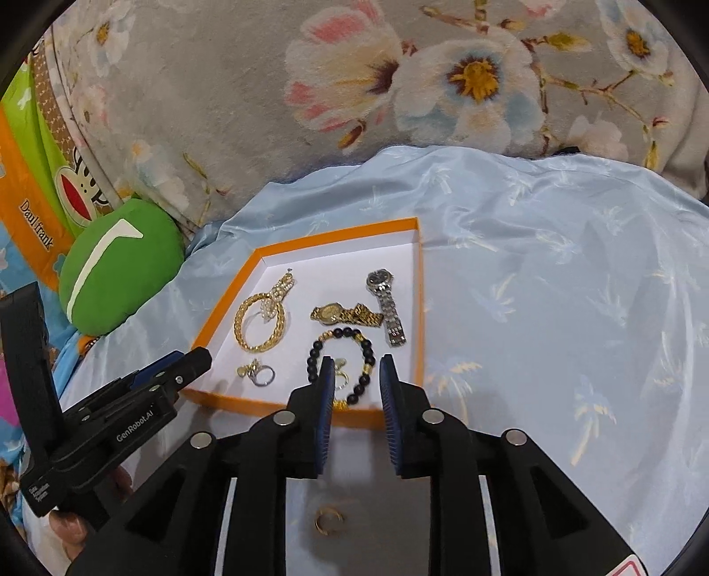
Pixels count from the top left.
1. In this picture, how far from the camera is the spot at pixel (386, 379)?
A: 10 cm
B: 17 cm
A
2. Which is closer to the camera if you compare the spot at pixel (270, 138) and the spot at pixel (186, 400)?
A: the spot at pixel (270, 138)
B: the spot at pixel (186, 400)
B
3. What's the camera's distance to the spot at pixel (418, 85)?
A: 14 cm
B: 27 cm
B
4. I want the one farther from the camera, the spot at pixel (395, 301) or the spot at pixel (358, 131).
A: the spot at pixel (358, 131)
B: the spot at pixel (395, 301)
A
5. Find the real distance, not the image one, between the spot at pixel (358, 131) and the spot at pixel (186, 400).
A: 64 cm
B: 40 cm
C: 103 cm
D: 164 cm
B
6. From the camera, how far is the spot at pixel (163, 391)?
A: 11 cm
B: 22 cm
A
